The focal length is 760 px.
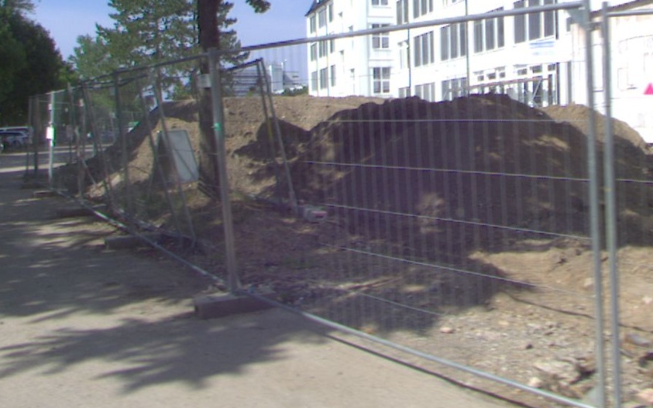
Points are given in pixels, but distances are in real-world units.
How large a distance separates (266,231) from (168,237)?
118cm

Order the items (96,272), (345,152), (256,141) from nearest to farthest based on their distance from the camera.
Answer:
1. (96,272)
2. (345,152)
3. (256,141)

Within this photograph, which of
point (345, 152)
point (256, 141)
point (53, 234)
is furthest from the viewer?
point (256, 141)

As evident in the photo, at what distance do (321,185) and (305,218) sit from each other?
13.4 ft

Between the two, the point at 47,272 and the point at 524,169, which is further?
the point at 524,169

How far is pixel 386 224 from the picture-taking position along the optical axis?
10.5m

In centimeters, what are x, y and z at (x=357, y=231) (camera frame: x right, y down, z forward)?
(42, 33, 998)

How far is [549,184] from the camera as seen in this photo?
11.4m

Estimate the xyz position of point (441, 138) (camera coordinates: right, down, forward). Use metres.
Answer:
(1.93, -1.05, 12.53)

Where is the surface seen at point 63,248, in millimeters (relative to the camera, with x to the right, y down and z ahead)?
(-3083, 473, 9500)

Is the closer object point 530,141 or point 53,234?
point 53,234

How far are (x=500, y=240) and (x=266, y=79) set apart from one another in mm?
3418

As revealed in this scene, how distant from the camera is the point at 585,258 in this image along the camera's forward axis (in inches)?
312

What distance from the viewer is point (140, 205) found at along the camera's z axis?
35.2ft

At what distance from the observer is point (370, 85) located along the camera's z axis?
237 feet

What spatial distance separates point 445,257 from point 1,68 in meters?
54.5

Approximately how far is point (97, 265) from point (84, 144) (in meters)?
4.50

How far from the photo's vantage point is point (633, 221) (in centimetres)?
1078

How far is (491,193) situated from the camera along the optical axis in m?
11.2

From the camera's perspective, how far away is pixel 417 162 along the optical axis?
12252mm

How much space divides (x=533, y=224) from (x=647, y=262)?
286 centimetres

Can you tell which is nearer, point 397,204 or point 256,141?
point 397,204

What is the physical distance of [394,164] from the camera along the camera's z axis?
41.0 ft
